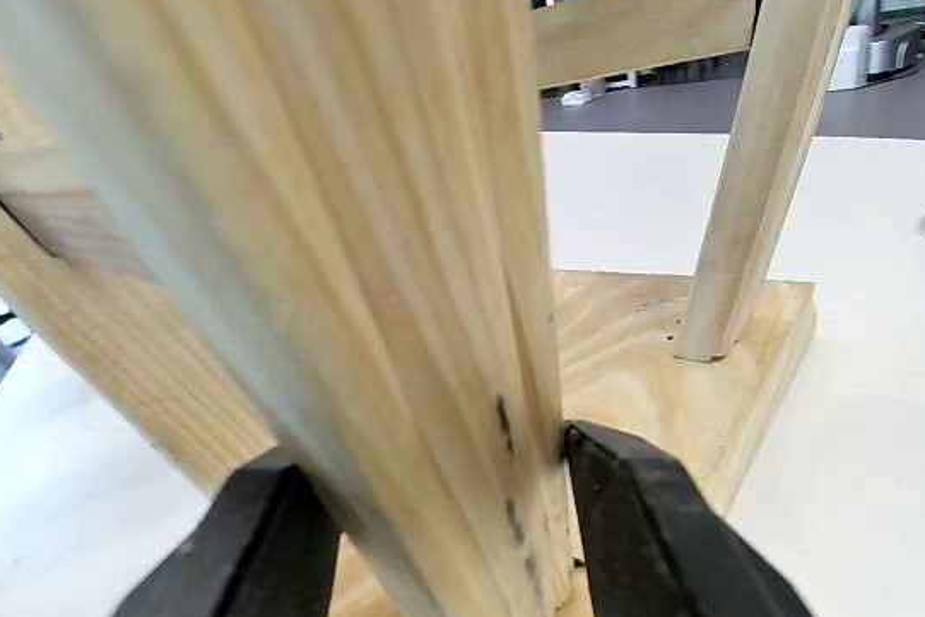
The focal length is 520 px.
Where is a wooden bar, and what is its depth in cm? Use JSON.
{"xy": [739, 216], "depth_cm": 16.3}
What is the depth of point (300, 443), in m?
0.066
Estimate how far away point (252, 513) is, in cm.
6.6
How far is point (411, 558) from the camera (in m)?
0.079
